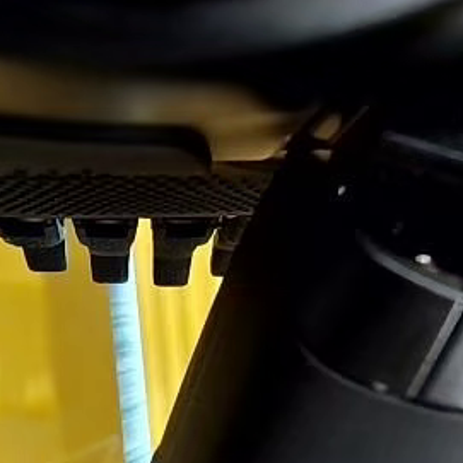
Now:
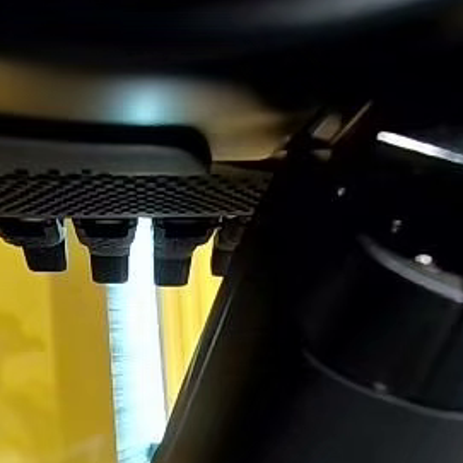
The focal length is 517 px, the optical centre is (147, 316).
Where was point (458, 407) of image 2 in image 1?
on the gripper
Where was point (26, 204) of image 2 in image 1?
on the gripper
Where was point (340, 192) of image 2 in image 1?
on the gripper
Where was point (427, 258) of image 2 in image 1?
on the gripper
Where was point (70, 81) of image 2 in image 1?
on the gripper
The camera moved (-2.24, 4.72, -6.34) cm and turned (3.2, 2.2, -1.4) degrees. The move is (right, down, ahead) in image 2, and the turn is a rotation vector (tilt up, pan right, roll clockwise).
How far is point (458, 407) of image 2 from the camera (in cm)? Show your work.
In image 1: it moves with the camera, so can't triangulate
Depth by eye ≈ 5.7 cm
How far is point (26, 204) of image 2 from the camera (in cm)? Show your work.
In image 1: it moves with the camera, so can't triangulate
Depth by eye ≈ 9.3 cm
